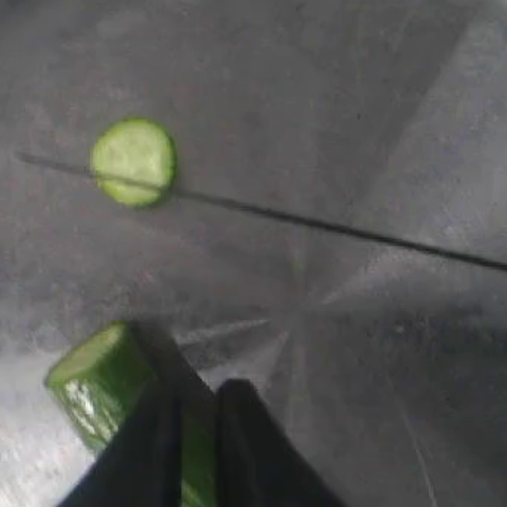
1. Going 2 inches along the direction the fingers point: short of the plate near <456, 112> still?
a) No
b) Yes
b)
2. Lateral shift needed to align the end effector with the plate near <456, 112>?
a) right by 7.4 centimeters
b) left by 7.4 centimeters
a)
